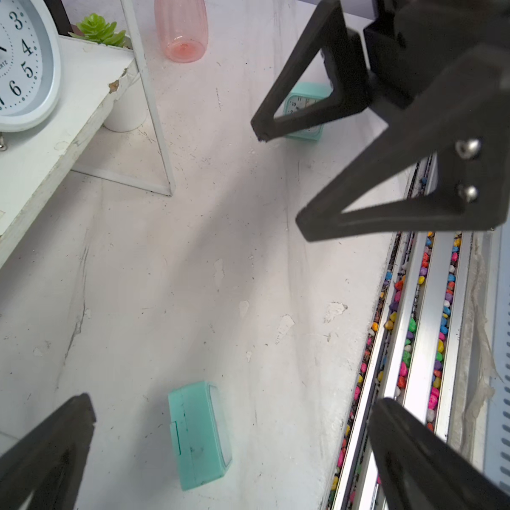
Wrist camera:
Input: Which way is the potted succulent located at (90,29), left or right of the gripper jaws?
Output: left
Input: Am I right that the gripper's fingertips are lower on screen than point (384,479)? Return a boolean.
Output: false
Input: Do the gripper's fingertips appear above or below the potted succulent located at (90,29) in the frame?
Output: below
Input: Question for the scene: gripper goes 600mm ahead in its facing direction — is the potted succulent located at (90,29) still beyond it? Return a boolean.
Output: false
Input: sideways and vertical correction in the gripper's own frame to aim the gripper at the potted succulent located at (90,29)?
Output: 172mm left, 157mm up
